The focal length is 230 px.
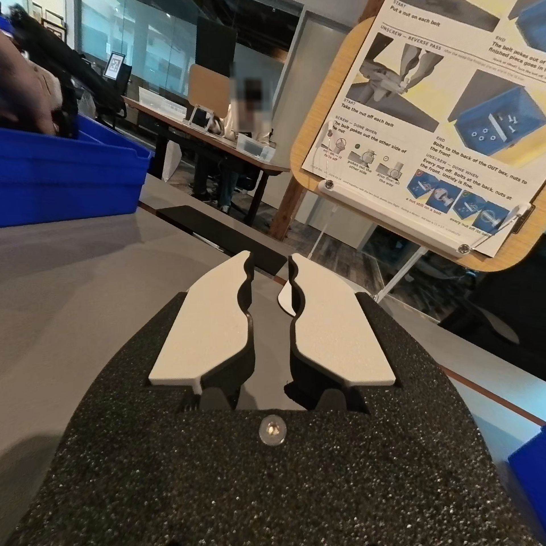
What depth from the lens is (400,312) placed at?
0.477m

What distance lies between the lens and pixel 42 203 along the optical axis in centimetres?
26.1

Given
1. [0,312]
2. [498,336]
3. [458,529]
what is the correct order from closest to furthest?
[458,529], [0,312], [498,336]

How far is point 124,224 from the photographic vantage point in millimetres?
343

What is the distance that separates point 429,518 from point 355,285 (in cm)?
47.6

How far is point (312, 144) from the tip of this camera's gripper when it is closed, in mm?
264

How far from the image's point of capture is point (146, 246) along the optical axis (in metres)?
0.318

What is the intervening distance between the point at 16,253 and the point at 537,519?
21.32 inches

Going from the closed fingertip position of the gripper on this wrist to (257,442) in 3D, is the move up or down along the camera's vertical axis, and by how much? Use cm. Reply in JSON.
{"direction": "down", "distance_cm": 4.5}

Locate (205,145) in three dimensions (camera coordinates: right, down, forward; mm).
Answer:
(-506, -962, 1724)

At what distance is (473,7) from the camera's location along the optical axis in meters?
0.279

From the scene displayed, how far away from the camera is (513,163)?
0.286 meters

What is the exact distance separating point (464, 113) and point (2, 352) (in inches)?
20.22

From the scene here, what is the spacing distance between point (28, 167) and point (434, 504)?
1.191ft

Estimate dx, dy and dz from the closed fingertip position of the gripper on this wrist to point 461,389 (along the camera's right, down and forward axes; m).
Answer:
(0.269, 0.176, 0.185)

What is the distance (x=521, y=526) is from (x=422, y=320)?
20.57 inches

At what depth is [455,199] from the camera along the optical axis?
11.85 inches

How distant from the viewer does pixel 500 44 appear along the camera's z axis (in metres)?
0.277

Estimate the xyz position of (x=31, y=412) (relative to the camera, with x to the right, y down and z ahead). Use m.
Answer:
(-0.142, 0.082, 0.135)

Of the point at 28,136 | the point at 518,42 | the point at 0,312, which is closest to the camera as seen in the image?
the point at 0,312

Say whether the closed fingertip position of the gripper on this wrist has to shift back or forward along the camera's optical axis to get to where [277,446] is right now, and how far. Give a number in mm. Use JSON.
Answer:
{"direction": "back", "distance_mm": 97}

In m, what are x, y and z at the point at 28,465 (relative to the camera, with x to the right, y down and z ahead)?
(-0.126, 0.099, 0.118)

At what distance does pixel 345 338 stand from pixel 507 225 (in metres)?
0.362

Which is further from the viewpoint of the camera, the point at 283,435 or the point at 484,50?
the point at 484,50

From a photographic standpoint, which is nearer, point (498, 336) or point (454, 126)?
point (454, 126)

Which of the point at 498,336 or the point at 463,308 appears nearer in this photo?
the point at 498,336

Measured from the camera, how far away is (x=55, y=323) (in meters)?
0.183
